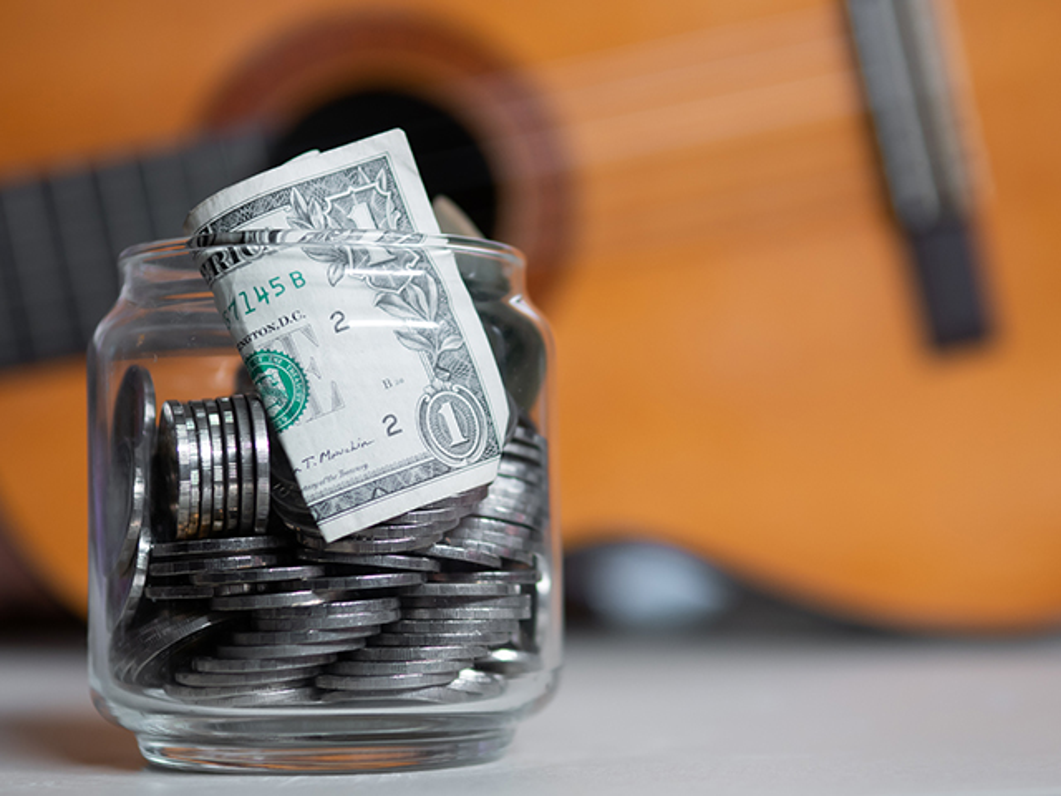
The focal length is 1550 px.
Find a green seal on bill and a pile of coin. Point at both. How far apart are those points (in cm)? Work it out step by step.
Green seal on bill: at (279, 385), depth ≈ 27.5 cm
Pile of coin: at (307, 591), depth ≈ 27.3 cm
Difference across the image ≈ 3.7 cm
Depth difference = 27.5 − 27.3 = 0.2 cm
Total distance = √(difference across the image² + depth difference²) = √(3.7² + 0.2²) = 3.7 cm
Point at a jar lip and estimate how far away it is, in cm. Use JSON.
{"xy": [319, 239], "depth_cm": 27.8}
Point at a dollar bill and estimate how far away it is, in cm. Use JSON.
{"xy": [355, 334], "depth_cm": 27.8}
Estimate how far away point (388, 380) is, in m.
0.28
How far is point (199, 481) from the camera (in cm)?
27.1
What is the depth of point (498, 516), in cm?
29.0
